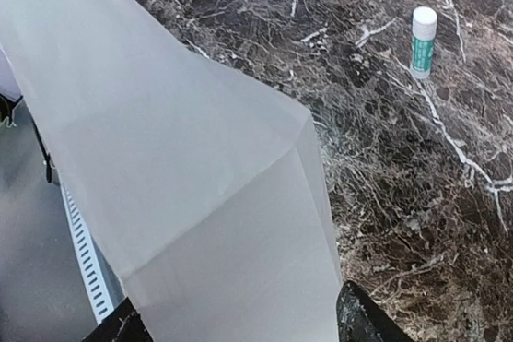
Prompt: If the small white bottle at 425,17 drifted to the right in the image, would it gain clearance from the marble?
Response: yes

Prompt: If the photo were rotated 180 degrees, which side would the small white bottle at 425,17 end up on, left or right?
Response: left

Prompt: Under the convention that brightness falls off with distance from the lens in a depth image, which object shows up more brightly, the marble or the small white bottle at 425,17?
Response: the small white bottle

